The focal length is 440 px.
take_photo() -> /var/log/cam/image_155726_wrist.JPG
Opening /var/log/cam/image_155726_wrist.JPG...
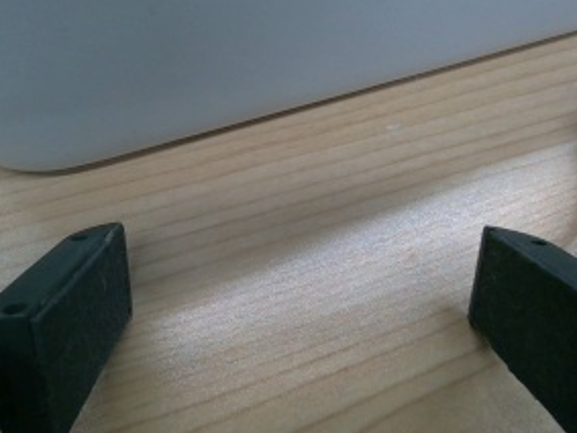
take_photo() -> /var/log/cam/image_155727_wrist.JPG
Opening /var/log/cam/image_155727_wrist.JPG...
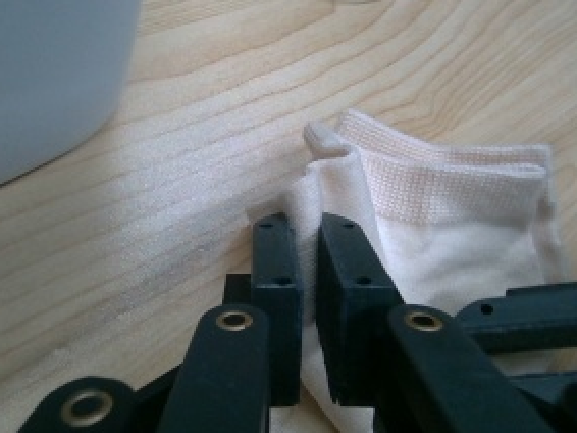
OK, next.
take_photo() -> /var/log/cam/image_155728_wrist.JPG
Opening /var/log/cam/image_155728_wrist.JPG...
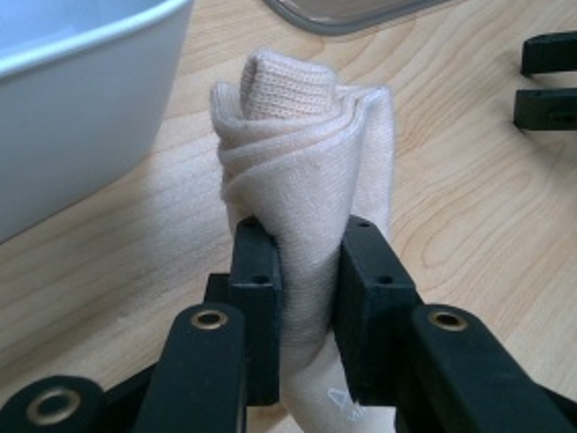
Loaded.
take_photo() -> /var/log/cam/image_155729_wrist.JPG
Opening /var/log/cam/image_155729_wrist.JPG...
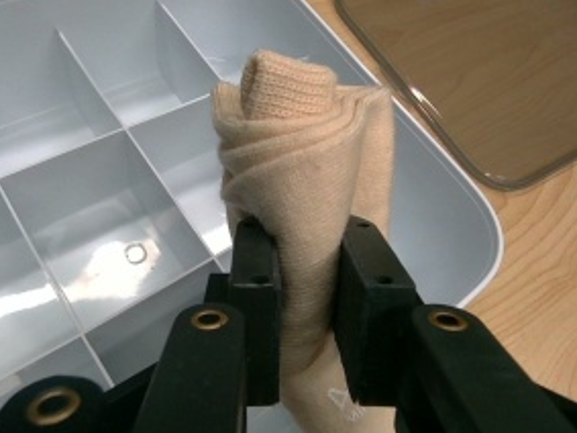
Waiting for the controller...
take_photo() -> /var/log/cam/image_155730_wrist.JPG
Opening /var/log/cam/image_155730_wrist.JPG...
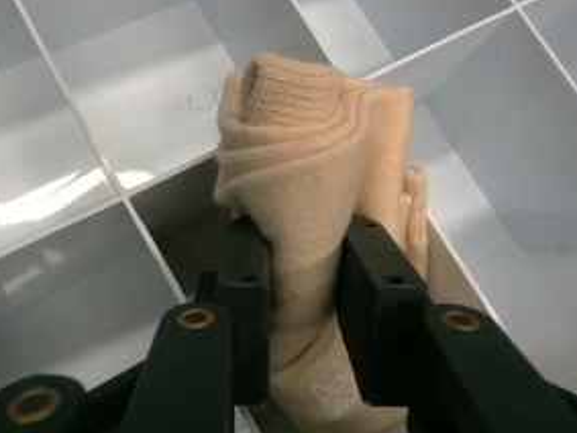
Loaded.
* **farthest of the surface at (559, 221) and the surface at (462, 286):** the surface at (559, 221)
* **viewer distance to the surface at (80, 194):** 14.4 centimetres
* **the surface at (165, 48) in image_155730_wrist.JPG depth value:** 16.5 centimetres
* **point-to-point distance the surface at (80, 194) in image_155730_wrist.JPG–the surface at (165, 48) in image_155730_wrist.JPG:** 6.4 centimetres
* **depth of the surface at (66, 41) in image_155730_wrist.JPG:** 15.3 centimetres
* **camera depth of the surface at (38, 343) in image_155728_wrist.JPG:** 12.7 centimetres
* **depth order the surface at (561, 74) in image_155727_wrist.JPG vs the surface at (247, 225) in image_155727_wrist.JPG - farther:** the surface at (561, 74) in image_155727_wrist.JPG
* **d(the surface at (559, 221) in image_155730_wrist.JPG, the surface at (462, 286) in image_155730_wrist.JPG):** 6.8 centimetres
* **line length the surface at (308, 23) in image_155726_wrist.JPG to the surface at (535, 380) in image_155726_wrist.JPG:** 8.4 centimetres
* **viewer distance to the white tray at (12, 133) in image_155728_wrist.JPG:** 9.4 centimetres
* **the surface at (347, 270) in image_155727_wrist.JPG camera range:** 7.9 centimetres
